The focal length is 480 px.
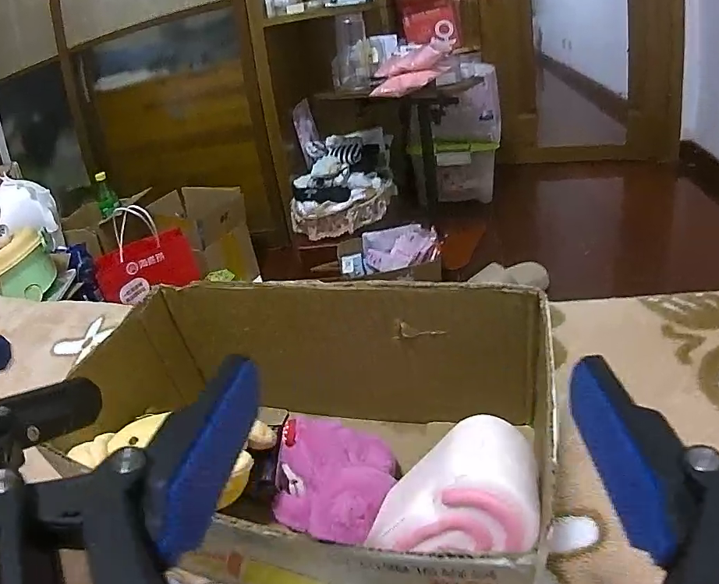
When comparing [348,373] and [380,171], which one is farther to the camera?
[380,171]

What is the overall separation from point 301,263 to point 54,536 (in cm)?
127.9

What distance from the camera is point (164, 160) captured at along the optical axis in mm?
1470

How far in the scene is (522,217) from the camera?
4.917ft

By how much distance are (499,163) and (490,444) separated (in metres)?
1.90

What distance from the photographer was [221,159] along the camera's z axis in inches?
56.24

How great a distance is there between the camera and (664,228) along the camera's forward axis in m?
1.32

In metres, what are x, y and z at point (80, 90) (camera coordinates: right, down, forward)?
(-0.963, -0.635, 1.321)

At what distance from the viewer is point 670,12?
4.425 feet

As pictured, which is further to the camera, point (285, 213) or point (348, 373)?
point (285, 213)

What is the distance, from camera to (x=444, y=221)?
150.1 centimetres

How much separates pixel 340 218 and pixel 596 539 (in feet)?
3.63

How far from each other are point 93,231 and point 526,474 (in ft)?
3.98

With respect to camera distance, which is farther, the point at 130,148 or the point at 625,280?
the point at 130,148

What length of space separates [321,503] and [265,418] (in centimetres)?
11.1

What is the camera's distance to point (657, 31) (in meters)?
1.41

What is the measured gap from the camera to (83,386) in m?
0.16

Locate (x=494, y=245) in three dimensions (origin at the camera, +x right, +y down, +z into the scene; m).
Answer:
(0.394, -0.135, 1.373)

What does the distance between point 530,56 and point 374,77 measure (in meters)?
0.85

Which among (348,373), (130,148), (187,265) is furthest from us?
(130,148)

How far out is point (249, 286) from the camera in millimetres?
284

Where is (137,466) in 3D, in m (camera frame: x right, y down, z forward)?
(-0.043, 0.034, 0.081)

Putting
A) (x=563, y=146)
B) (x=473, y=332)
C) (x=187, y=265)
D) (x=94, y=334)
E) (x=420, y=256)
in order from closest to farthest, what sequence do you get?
(x=473, y=332), (x=94, y=334), (x=187, y=265), (x=420, y=256), (x=563, y=146)
